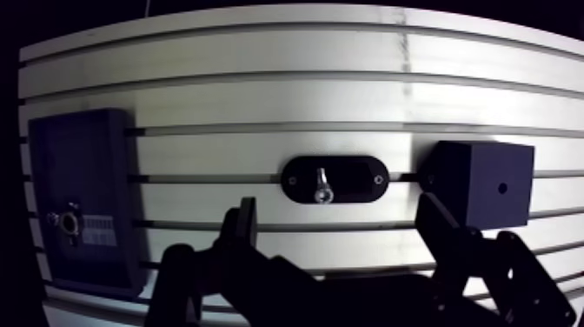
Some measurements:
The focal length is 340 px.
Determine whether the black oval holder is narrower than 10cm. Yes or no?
yes
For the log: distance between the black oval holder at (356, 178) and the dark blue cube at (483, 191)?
about 11.9cm
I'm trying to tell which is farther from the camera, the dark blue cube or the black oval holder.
the black oval holder
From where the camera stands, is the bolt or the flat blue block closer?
the bolt
